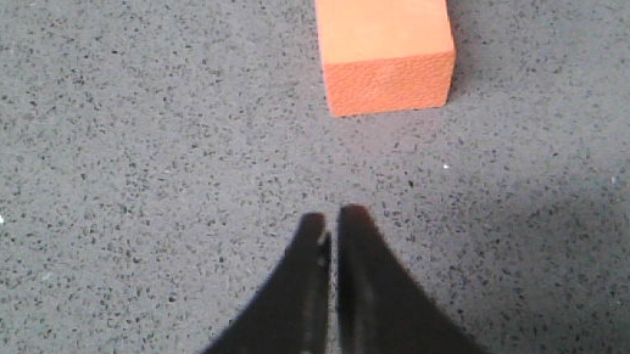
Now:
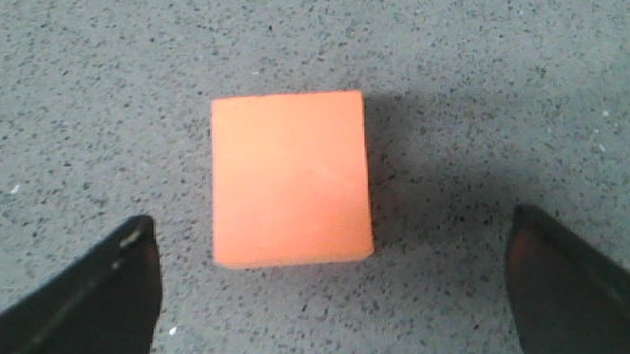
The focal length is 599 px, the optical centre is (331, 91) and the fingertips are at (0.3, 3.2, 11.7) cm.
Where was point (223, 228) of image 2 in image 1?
[327, 40]
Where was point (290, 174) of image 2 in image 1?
out of view
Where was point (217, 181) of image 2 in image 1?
[319, 10]
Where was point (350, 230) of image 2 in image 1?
[433, 36]
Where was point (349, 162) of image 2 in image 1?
out of view
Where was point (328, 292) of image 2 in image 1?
[416, 132]
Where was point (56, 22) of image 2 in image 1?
out of view
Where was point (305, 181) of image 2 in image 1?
[391, 4]
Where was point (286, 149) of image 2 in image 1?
out of view
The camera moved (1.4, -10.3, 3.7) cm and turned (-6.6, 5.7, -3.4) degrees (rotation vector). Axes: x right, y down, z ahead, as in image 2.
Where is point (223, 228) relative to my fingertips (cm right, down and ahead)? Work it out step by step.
Match in image 1: (327, 40)
Lens distortion: small
Corrected for the turn = (327, 40) rotated by (6.6, -5.7, 3.4) degrees = (272, -33)
Parallax in y = -33 − 228 = -261 px
Pixels from centre = -33 − 91 = -124 px
Depth = (focal length × move down − pixels from centre × move ahead) ÷ parallax = (599 × (-10.3) − (-124) × 3.7) ÷ (-261) = (-6169.7 − (-458.8)) ÷ (-261) = -5710.9 ÷ (-261) = 21.9 cm
Right of the camera = (x − centre x) × depth ÷ focal length = (223 − 331) × 21.9 ÷ 599 = -3.9 cm
Down from the camera = (y − centre y) × depth ÷ focal length = (228 − 91) × 21.9 ÷ 599 = 5.0 cm
Offset = (right, down, depth) − fingertips = (-3.9, 5.0, 21.9) − (0.3, 3.2, 11.7) = (-4.2, 1.8, 10.2) cm
Would the fingertips close on that exact spot? no
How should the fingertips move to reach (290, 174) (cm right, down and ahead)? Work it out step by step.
Match in image 1: out of view, so can't triangulate
Depth by eye ≈ 22.6 cm
Right of the camera = (x − centre x) × depth ÷ focal length = (290 − 331) × 22.6 ÷ 599 = -1.5 cm
Down from the camera = (y − centre y) × depth ÷ focal length = (174 − 91) × 22.6 ÷ 599 = 3.1 cm
Offset = (right, down, depth) − fingertips = (-1.5, 3.1, 22.6) − (0.3, 3.2, 11.7) = (-1.8, -0.1, 10.9) cm
Would the fingertips close on that exact spot? no
